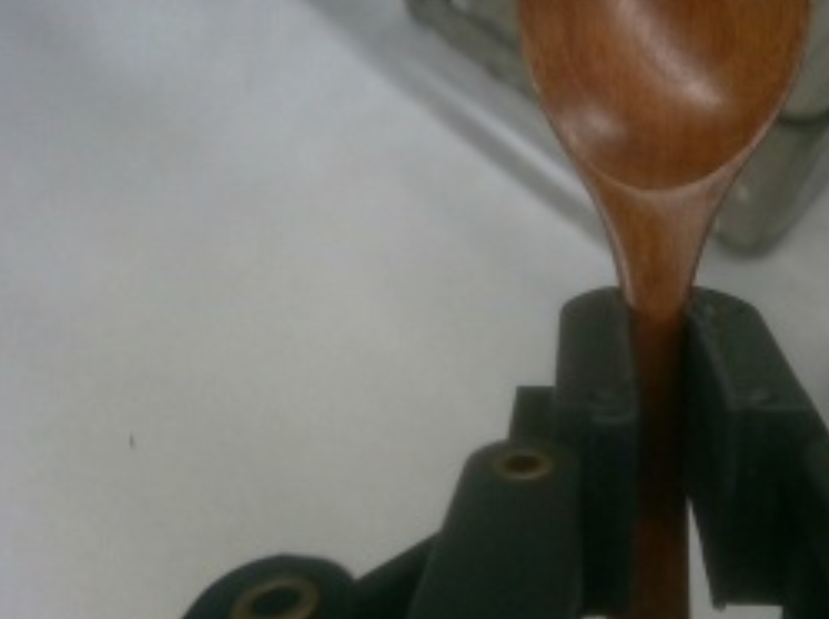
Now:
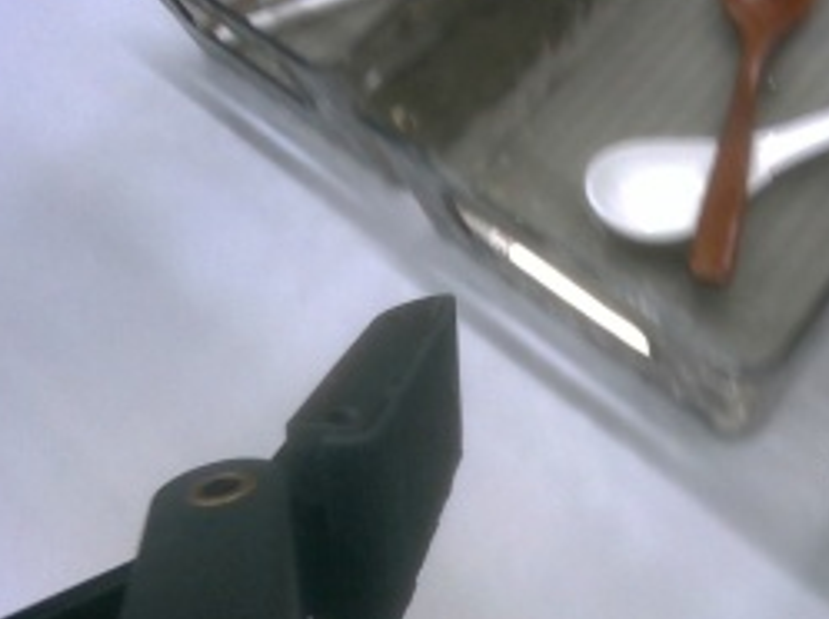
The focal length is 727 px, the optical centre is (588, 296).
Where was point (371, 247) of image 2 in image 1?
[333, 33]
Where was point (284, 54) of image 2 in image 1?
out of view
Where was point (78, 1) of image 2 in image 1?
out of view
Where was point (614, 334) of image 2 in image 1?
hidden
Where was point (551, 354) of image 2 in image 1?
[539, 159]
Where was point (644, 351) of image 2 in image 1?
hidden
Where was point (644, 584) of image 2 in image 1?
hidden
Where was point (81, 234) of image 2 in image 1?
out of view
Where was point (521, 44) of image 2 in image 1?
out of view
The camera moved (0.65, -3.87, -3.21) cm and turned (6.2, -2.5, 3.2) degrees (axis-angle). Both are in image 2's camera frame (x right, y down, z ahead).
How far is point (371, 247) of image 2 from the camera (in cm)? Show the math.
In image 1: (333, 33)
Lens distortion: small
Without the rotation = (333, 33) rotated by (-6.2, 2.5, -3.2) degrees = (364, 135)
Parallax in y = 135 - 247 = -112 px
Pixels from centre = 135 - 296 = -161 px
Depth = (focal length * move down - pixels from centre * move ahead) / parallax = (727 * (-3.87) - (-161) * (-3.21)) / (-112) = (-2813.49 - 516.81) / (-112) = -3330.3 / (-112) = 29.7 cm
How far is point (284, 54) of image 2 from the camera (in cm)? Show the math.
In image 1: out of view, so can't triangulate
Depth by eye: about 23.8 cm
